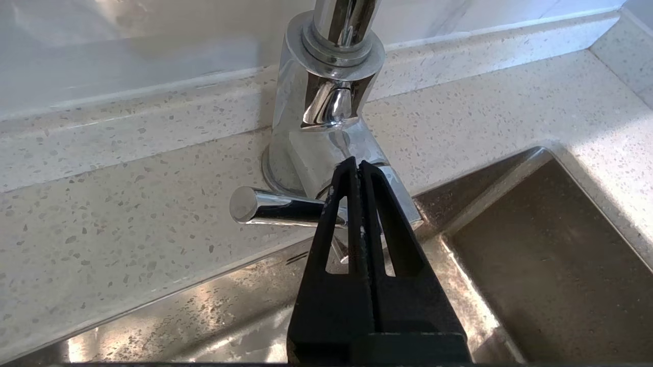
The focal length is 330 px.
Give the 3D distance separating the spot at (274, 237) and the spot at (58, 273).

Just about 4.7 inches.

Does the spot at (117, 124) lie farther from the camera than the spot at (59, 334)? (Y/N)

Y

Let me check the distance from the spot at (117, 124) to the spot at (59, 334).

Around 4.8 inches, point to point.

From the spot at (248, 259), how far is the spot at (25, 197)?

5.3 inches

In this picture, how far from the camera is the spot at (25, 197)?

Around 7.7 inches.

what is distance of the spot at (47, 188) to the camera

Somewhere near 7.9 inches.

Tell me how far into the scene the spot at (274, 237) sits, measured from the camera.

I'd estimate 8.6 inches.

